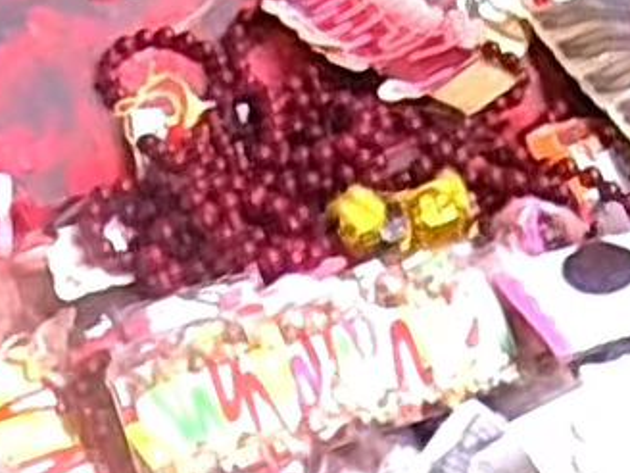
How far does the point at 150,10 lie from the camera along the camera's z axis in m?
1.037

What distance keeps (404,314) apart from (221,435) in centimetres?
12.4

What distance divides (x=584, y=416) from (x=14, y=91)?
47.6cm

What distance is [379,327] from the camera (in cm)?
77.9

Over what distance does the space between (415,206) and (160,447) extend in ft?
0.727

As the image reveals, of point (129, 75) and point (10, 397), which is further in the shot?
point (129, 75)

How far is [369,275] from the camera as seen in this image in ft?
2.632

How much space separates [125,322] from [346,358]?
14.6 cm

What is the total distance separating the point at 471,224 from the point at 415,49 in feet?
0.581

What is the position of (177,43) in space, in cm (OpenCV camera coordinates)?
(-9.9, -13.9, 100.8)

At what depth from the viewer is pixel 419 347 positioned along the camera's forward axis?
77.5 centimetres

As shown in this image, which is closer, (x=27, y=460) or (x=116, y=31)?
(x=27, y=460)

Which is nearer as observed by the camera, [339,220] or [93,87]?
[339,220]

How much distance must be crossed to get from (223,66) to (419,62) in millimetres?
141

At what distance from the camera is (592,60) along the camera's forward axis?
3.236 feet

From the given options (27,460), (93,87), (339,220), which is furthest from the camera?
(93,87)

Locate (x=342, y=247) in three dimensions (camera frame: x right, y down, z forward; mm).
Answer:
(17, 7, 858)

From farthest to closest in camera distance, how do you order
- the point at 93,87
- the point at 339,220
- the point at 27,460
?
the point at 93,87
the point at 339,220
the point at 27,460

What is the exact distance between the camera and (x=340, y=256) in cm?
85.7

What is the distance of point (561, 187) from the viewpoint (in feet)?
2.932

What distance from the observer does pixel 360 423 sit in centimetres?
75.1

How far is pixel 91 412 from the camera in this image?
30.69 inches

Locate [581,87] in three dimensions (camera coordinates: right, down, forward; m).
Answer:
(0.185, -0.103, 0.979)
